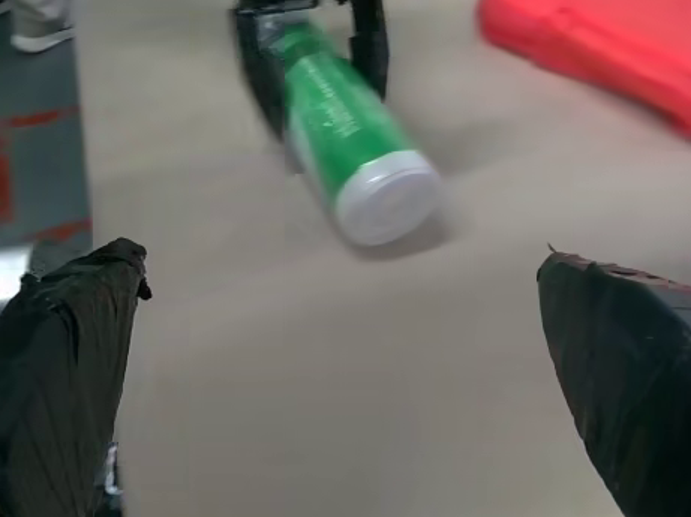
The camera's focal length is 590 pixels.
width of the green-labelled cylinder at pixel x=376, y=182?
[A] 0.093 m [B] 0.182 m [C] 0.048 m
C

